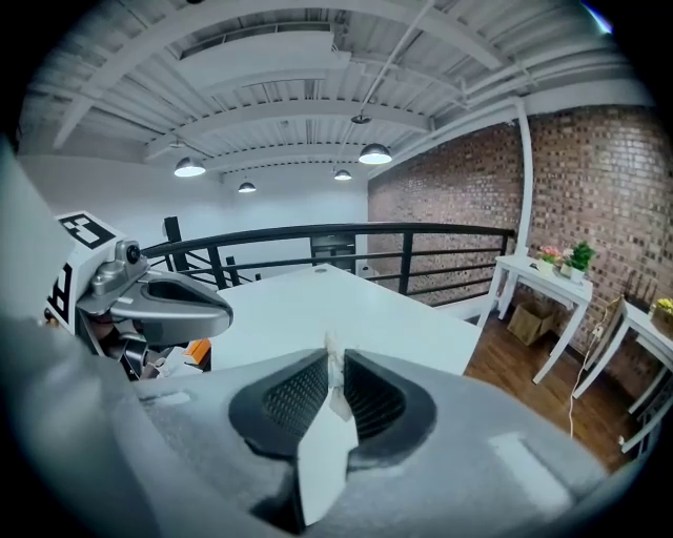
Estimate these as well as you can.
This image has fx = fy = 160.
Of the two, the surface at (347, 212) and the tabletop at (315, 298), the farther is the surface at (347, 212).
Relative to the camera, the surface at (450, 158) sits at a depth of 2.04 m.
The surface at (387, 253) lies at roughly 1.18 m from the camera.
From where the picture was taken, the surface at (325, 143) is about 3.57 m away.
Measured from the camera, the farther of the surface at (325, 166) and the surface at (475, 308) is the surface at (325, 166).
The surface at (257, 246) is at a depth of 5.29 m.
